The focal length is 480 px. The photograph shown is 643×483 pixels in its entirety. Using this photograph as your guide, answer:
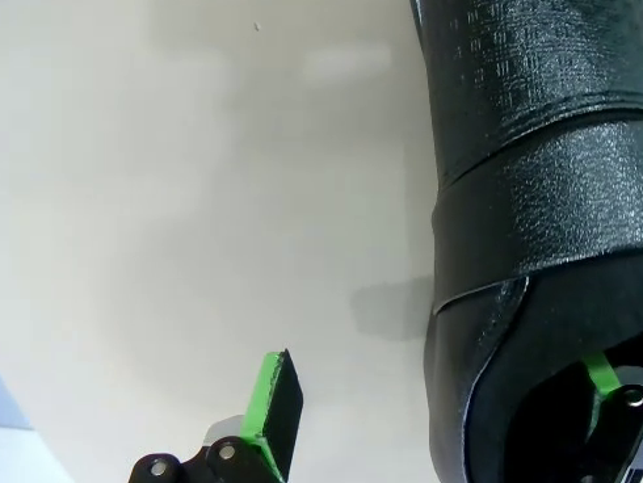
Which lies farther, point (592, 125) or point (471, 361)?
point (471, 361)

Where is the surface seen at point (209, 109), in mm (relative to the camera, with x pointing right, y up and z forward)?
(-36, 42, 146)

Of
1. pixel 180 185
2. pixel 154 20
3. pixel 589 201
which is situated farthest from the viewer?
pixel 180 185

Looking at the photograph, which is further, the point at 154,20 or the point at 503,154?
the point at 154,20

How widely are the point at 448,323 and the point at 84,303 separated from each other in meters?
0.149

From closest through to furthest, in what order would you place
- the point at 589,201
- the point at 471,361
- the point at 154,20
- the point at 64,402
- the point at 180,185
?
the point at 589,201 < the point at 471,361 < the point at 154,20 < the point at 180,185 < the point at 64,402

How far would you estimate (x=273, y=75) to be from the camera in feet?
0.464

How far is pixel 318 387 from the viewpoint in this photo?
0.199 metres

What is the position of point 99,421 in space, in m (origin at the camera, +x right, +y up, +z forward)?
(-0.114, -0.092, 0.213)

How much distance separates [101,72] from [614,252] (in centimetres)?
15.2

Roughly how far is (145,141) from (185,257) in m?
0.045

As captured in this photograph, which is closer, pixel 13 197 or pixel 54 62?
pixel 54 62

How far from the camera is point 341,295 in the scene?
17.8cm

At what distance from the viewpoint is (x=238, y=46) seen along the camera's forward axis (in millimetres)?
137

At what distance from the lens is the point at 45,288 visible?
0.581ft

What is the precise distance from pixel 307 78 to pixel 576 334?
0.355 feet

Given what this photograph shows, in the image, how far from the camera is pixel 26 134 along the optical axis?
0.486 feet

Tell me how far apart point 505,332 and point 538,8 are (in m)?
0.063

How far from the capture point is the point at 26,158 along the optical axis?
152 millimetres

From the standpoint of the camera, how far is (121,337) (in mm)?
188

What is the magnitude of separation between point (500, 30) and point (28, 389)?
253mm

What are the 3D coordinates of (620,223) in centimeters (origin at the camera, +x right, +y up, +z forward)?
(4.8, 0.2, 6.6)

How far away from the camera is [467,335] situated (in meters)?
0.092
